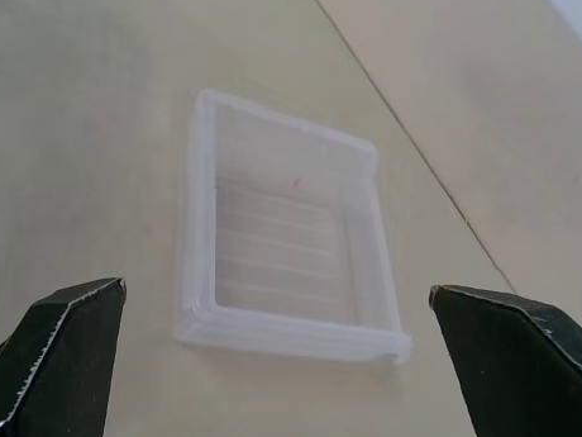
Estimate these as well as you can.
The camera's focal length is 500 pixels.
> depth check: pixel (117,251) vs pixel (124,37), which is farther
pixel (124,37)
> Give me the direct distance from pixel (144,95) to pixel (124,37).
around 42 millimeters
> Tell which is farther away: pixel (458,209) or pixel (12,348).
pixel (458,209)
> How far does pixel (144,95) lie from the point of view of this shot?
around 251 millimeters
